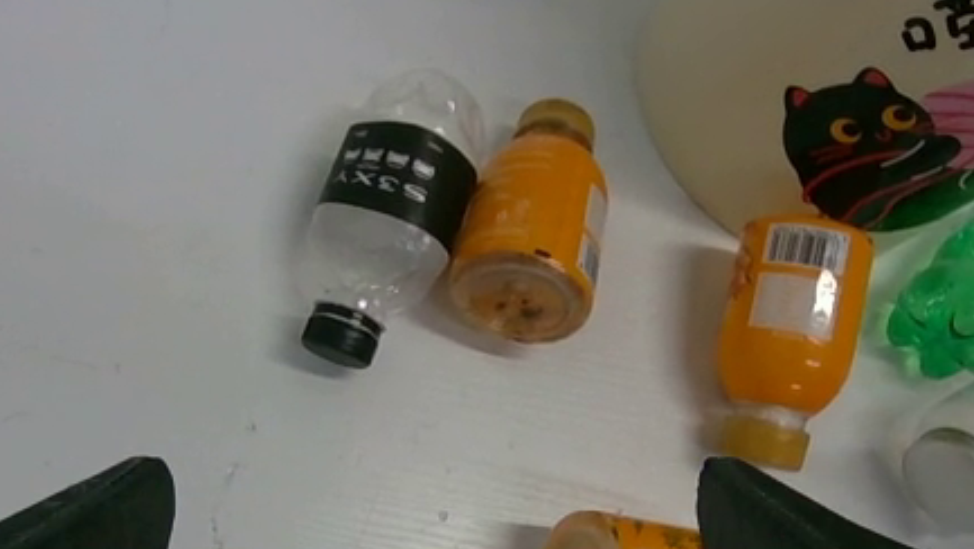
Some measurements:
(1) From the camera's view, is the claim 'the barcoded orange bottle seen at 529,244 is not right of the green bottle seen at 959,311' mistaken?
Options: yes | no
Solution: no
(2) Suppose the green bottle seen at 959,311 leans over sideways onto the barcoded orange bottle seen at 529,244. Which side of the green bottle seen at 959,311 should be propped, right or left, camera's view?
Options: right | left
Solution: left
